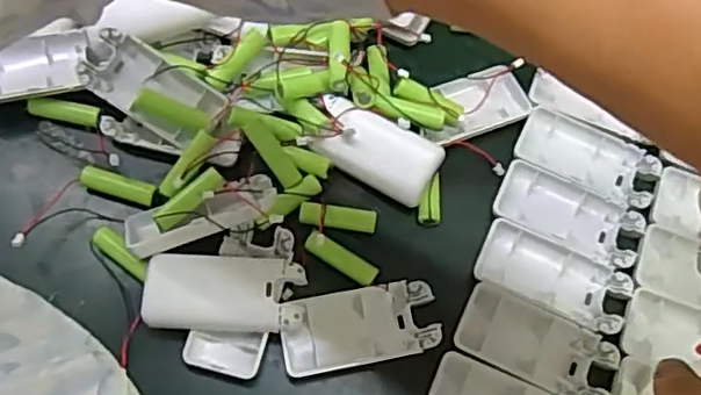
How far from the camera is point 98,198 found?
462mm

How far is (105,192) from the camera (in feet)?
1.497

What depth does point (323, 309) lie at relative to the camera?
0.433 m

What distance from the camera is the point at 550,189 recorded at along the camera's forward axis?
0.471 metres

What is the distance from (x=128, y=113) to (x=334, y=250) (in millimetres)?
166

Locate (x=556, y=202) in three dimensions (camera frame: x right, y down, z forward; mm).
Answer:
(139, 4, 468)

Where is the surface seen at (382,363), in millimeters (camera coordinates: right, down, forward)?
(19, 101, 421)

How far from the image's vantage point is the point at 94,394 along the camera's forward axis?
0.318 metres

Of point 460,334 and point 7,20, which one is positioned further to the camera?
point 460,334

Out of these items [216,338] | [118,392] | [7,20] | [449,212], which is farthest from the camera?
[449,212]

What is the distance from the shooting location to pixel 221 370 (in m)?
0.408

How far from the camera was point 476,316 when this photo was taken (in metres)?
0.432

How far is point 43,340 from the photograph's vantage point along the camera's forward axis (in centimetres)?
29.1

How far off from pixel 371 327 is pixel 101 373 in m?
0.170

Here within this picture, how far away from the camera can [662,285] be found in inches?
17.57

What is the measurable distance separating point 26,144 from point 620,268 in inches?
15.88

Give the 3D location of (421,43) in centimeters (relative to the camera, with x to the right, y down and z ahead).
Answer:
(5.3, -11.5, 51.7)

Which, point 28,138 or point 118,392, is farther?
point 28,138

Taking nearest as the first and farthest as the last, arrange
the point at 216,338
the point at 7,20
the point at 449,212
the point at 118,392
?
1. the point at 7,20
2. the point at 118,392
3. the point at 216,338
4. the point at 449,212

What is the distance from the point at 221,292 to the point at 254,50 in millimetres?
170

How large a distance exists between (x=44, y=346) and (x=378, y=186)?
233mm

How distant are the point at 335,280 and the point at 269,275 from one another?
1.72 inches

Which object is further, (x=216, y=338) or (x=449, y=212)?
(x=449, y=212)
